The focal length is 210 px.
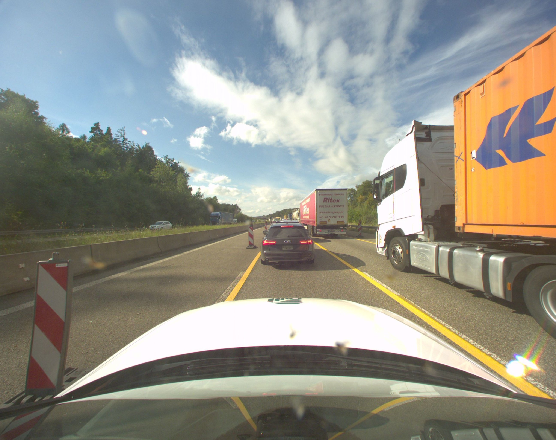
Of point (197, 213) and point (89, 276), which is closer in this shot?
point (89, 276)

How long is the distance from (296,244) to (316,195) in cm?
1006

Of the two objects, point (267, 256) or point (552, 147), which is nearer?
point (552, 147)

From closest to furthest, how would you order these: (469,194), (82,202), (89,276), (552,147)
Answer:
(552,147)
(469,194)
(89,276)
(82,202)

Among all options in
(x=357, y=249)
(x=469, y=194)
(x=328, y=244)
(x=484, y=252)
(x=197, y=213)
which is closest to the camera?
(x=484, y=252)

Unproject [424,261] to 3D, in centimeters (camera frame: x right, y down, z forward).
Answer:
(333, 99, 487)

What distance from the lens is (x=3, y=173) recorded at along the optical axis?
19.8 meters

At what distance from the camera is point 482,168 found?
3.49 metres

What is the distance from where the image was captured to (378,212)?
721 centimetres

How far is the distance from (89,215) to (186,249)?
29.3 m

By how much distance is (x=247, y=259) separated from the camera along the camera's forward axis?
8140mm

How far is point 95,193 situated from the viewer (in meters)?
32.9

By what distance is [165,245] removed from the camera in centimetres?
1085

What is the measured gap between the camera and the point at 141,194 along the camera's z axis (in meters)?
43.7

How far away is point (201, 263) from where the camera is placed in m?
7.41

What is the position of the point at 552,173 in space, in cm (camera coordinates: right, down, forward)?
(338, -56, 260)

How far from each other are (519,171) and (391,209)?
340 cm

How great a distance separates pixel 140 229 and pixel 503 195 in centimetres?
4240

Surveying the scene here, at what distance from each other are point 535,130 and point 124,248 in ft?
36.2

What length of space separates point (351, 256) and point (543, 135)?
644 cm

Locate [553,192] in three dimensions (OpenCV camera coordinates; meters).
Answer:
(3.38, -0.32, 2.59)

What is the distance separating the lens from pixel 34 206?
979 inches
